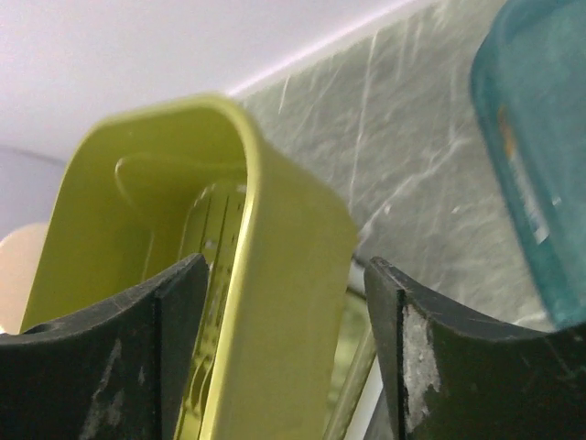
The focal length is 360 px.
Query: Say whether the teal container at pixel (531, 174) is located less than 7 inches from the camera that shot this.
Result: No
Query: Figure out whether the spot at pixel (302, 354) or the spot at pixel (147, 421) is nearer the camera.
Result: The spot at pixel (147, 421)
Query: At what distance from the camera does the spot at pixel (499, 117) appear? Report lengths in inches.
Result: 14.5 inches
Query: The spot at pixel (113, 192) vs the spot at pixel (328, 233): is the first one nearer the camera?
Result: No
